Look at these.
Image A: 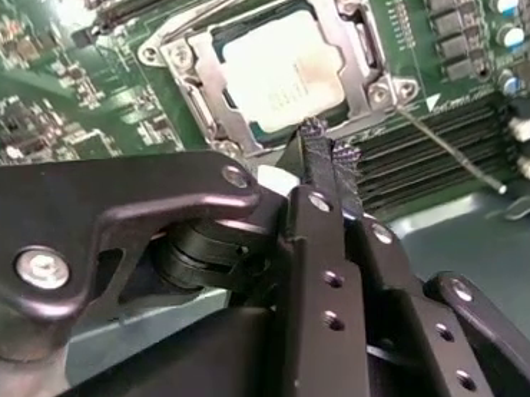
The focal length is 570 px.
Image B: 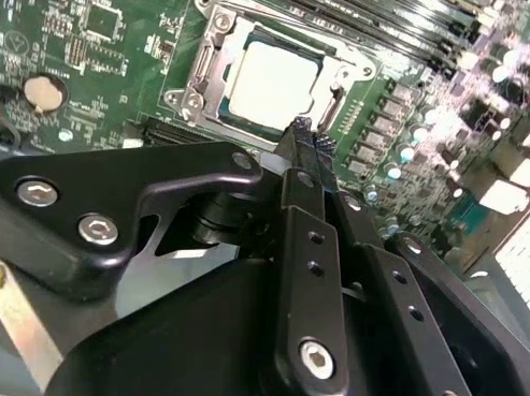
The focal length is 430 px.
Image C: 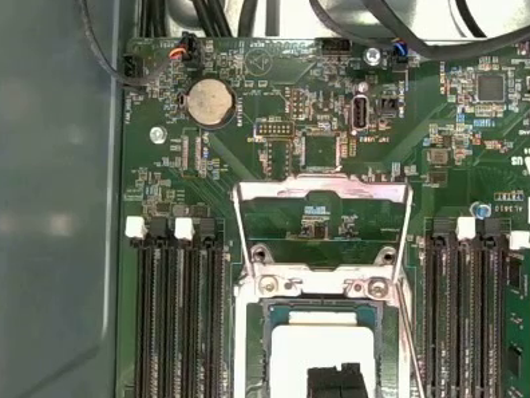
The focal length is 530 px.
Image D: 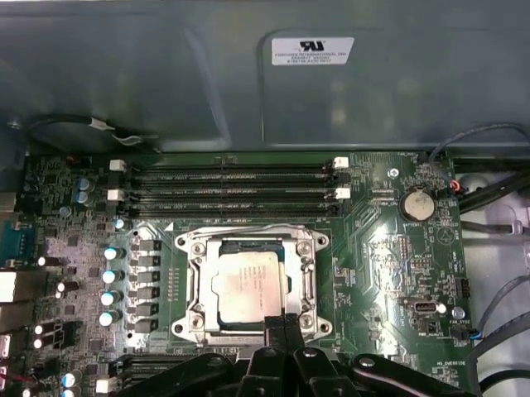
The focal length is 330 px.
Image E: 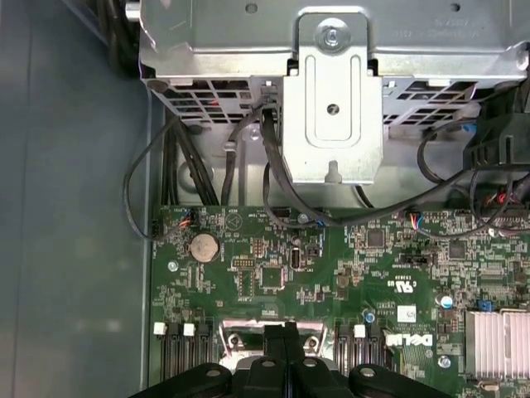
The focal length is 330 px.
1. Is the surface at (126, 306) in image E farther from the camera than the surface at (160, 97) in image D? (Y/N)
Y
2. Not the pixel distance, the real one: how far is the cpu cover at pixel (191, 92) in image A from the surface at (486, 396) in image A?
183 millimeters
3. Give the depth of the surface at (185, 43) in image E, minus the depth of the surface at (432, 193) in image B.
-116 millimeters
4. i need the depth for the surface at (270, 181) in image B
120 millimeters
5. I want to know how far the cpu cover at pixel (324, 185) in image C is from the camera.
226 millimeters
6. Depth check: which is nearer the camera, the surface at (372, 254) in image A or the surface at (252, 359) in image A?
The surface at (252, 359) in image A
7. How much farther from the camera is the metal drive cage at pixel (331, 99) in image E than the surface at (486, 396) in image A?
78 millimeters
